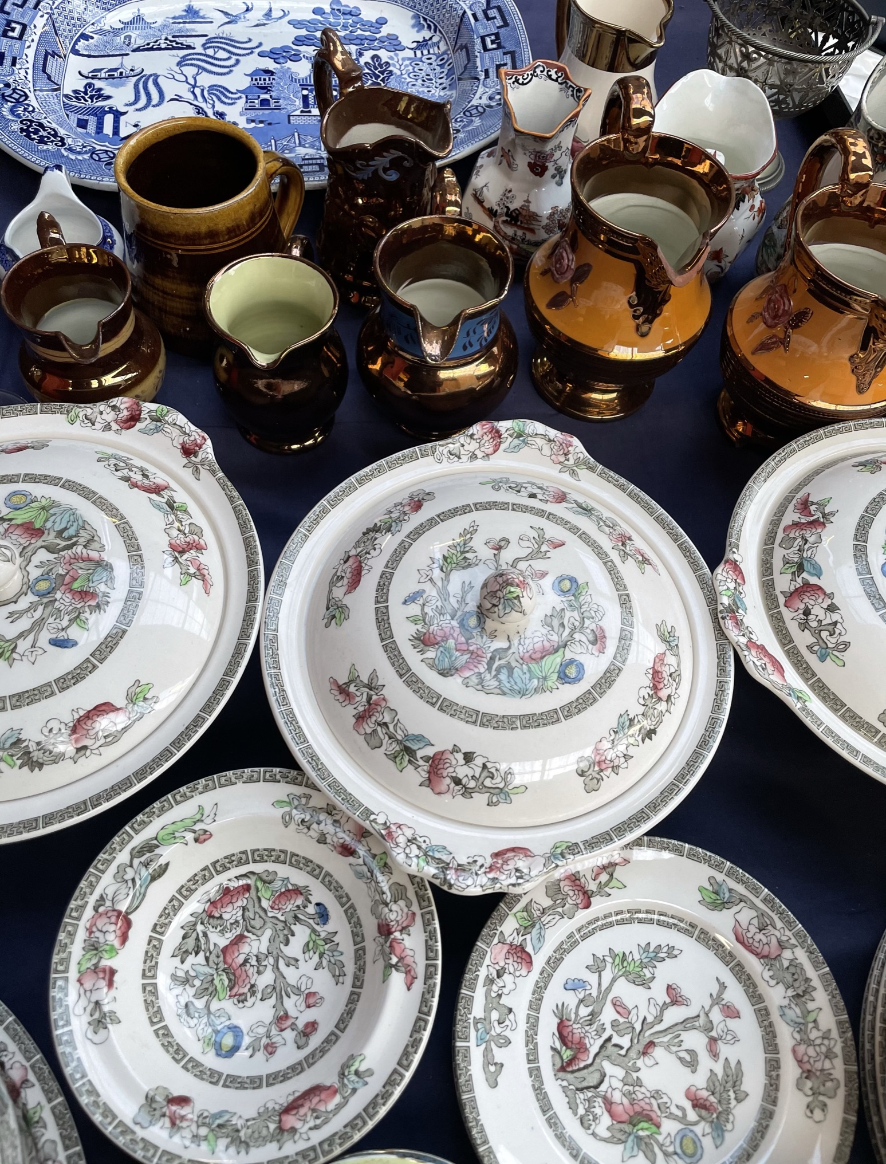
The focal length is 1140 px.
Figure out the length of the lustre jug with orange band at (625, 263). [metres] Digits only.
0.182
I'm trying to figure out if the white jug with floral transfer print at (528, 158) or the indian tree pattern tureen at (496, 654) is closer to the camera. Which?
indian tree pattern tureen
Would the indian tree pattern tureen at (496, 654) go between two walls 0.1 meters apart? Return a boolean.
false
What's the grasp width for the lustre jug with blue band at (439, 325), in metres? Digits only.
0.078
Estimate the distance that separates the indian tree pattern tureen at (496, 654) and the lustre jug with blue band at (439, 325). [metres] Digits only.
0.209
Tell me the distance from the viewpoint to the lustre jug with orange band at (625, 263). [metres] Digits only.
0.580
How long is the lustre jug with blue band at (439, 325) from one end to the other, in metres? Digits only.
0.120
